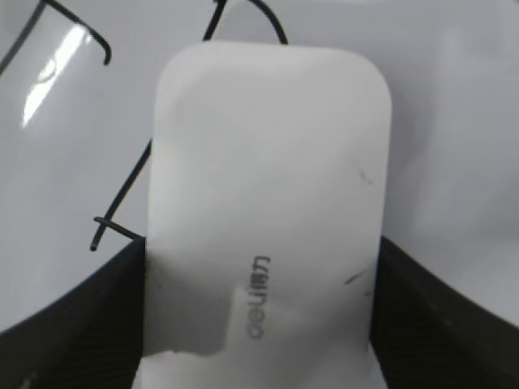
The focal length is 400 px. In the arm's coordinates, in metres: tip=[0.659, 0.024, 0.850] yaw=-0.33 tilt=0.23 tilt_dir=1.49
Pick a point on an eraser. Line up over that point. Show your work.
Eraser: at (268, 203)
Where the gripper would land: (257, 263)
Gap right in the picture ≈ 0.003 m
Gap up in the picture ≈ 0.023 m
Picture right, in the arm's axes = (cos(yaw), sin(yaw)) = (cos(-0.33), sin(-0.33)) = (0.946, -0.324)
Picture up, in the arm's axes = (-sin(yaw), cos(yaw)) = (0.324, 0.946)
Move = gap right × picture right + gap up × picture up = 0.003 × (0.946, -0.324) + 0.023 × (0.324, 0.946) = (0.010, 0.021) m
New position = tip + move = (0.659, 0.024) + (0.010, 0.021) = (0.669, 0.045) m
Distance to move = √(0.010² + 0.021²) = 0.023 m
Lined up before moving (within 0.02 m)? 0.023 ≥ 0.02, so no
